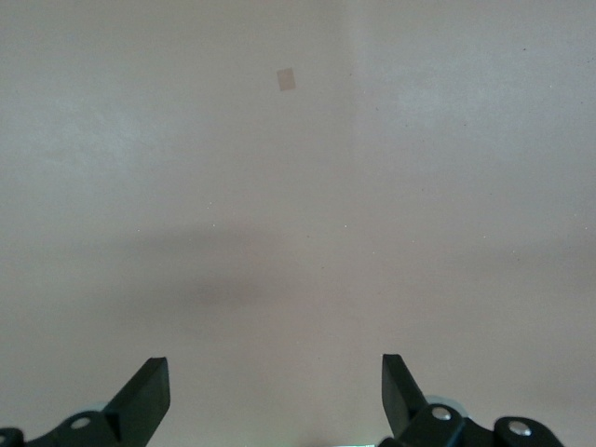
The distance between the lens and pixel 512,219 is 0.560 m.
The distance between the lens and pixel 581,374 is 0.608 m.
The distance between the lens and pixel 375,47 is 0.518 m.
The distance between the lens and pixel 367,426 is 0.647 m.
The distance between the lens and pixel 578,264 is 0.570 m.
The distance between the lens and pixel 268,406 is 0.647 m.
